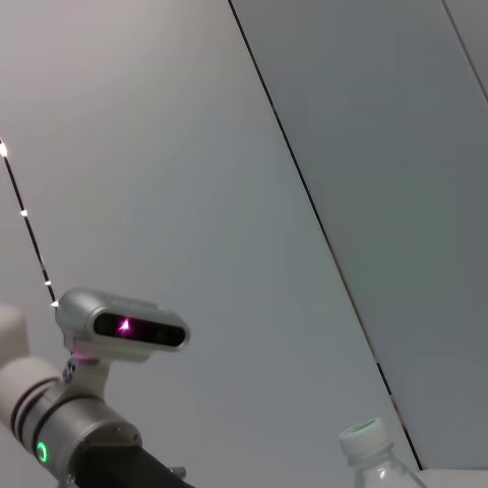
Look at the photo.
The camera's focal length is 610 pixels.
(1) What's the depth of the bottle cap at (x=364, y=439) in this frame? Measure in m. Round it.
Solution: 0.40
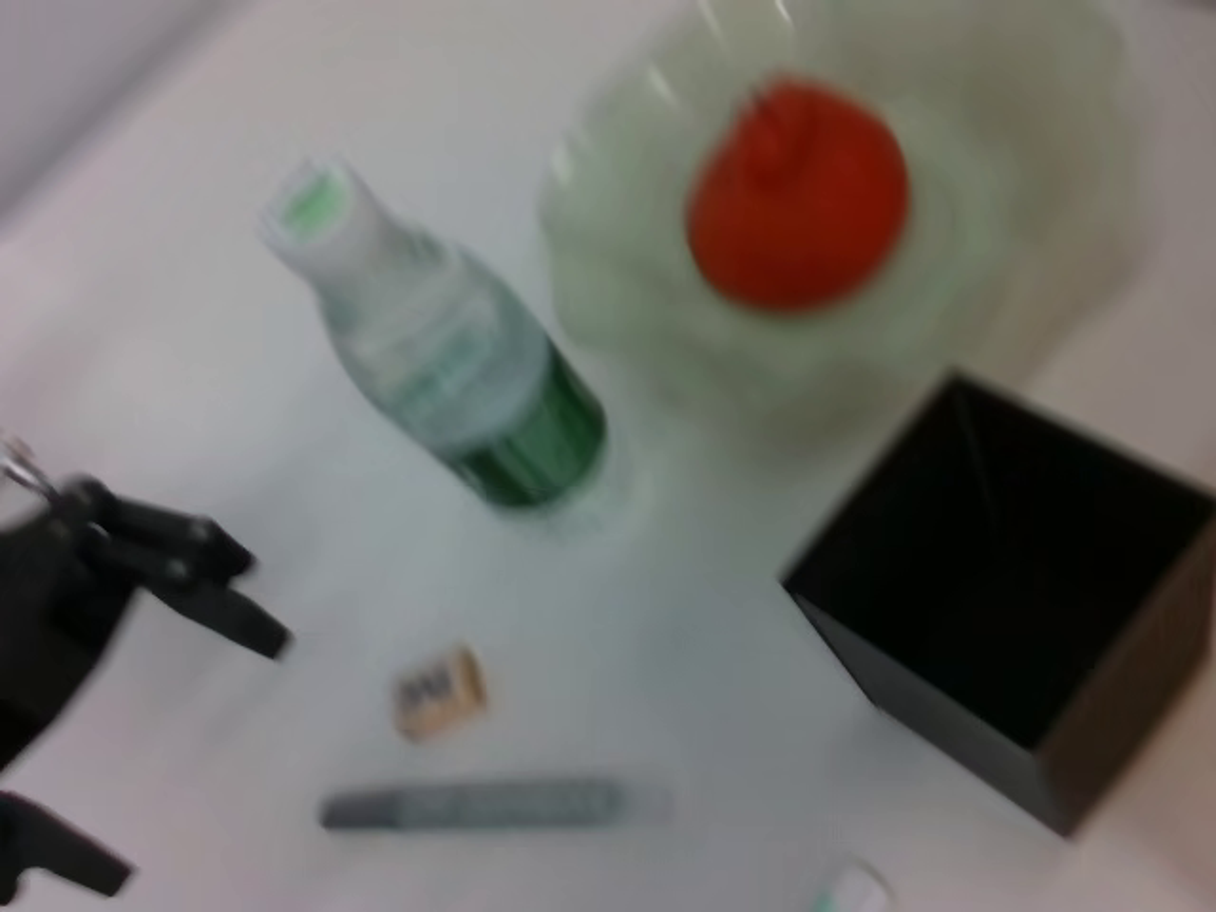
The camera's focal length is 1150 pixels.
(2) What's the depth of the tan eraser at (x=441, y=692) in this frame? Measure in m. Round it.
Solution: 0.42
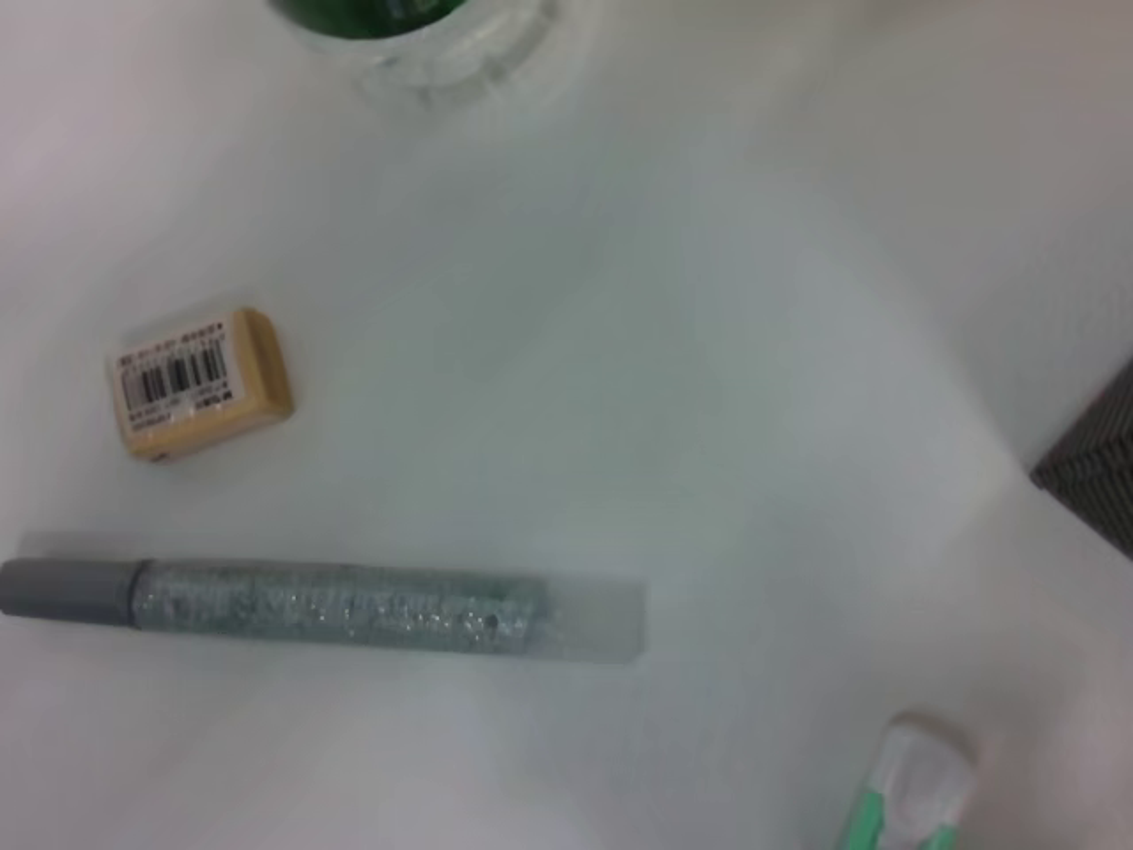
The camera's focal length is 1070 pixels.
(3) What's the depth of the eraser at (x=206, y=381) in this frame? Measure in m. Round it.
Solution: 0.21
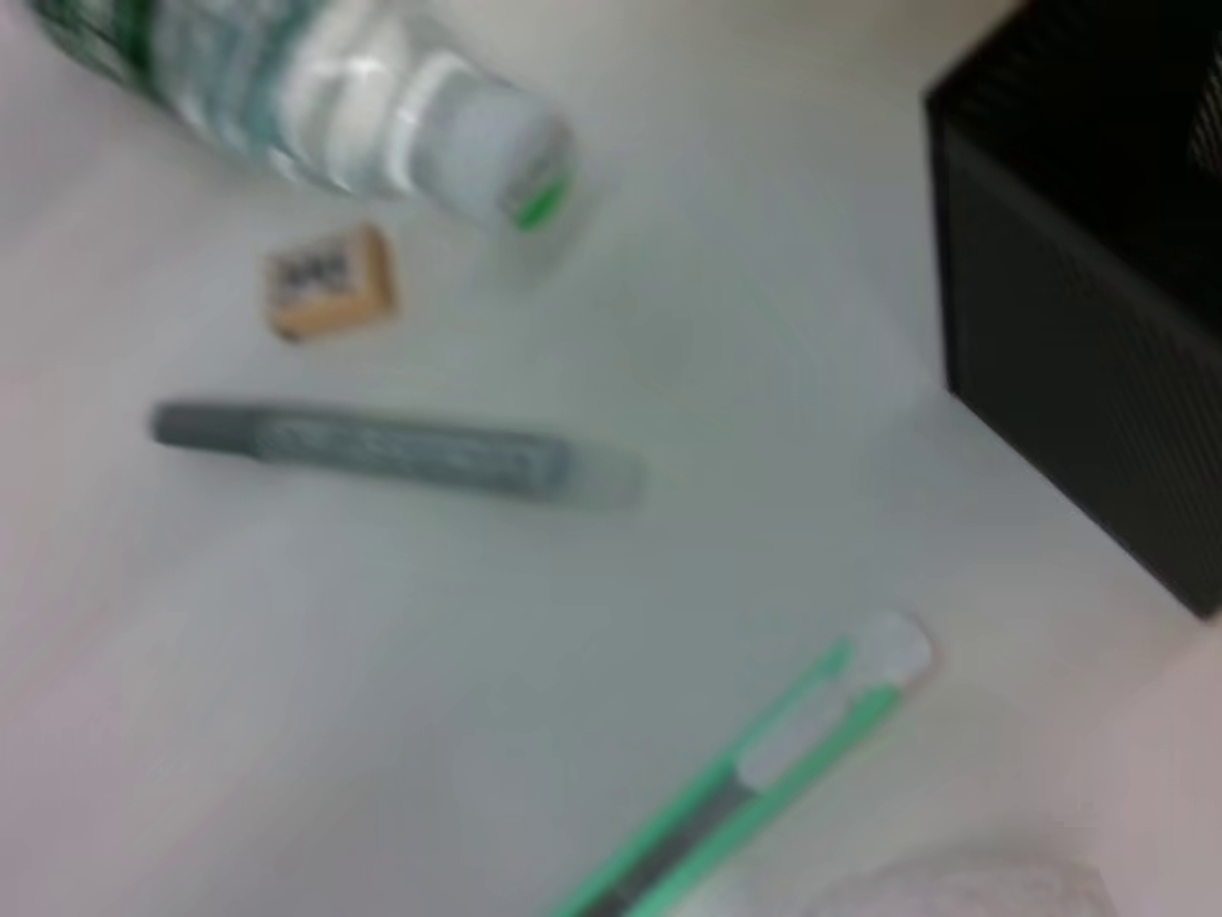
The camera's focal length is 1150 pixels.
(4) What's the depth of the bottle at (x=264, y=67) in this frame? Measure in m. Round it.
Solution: 0.27
